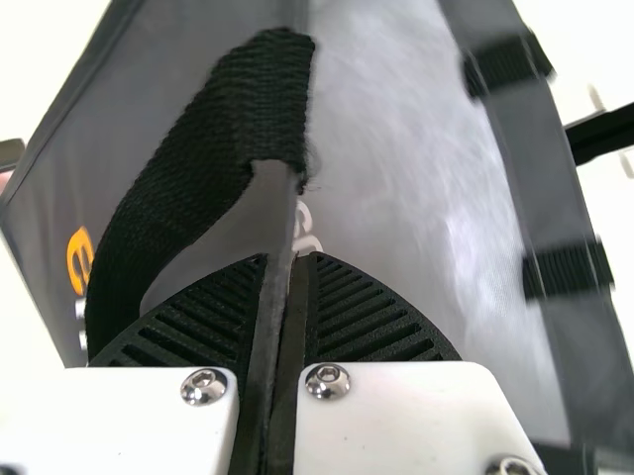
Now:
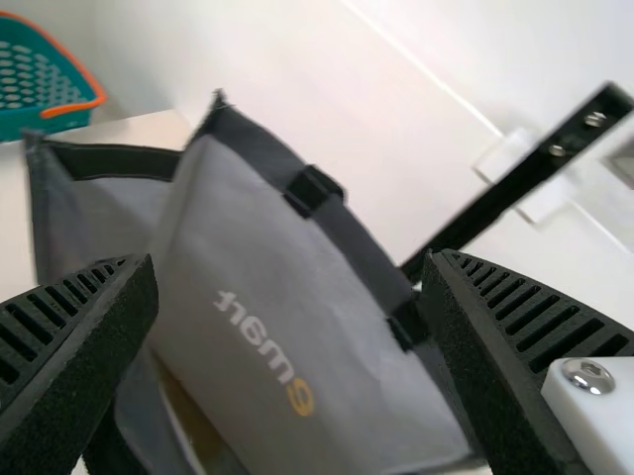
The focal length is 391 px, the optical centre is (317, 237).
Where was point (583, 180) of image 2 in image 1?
out of view
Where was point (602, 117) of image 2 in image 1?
out of view
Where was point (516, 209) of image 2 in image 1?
[615, 154]
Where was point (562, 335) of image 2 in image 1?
on the gripper
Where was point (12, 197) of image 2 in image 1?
out of view
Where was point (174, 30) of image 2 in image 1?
out of view
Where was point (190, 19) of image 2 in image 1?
out of view
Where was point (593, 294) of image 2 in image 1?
out of view
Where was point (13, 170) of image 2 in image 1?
out of view
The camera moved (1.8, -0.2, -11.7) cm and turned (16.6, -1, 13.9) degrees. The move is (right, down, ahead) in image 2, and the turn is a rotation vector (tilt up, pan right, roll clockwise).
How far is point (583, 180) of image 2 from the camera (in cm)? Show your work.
Same point in image 1: out of view, so can't triangulate
Estimated depth ≈ 54.6 cm
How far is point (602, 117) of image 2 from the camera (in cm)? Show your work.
Same point in image 1: out of view, so can't triangulate
Estimated depth ≈ 37.8 cm
